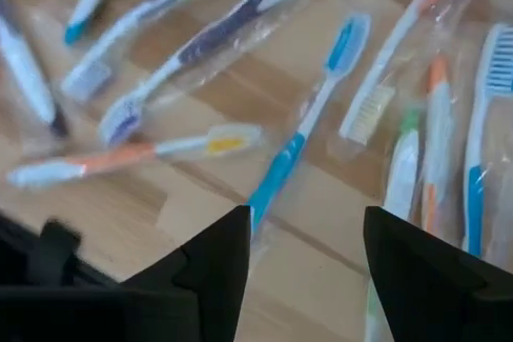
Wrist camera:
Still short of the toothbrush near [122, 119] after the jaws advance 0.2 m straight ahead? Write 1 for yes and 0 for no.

0

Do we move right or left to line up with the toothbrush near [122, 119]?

Left

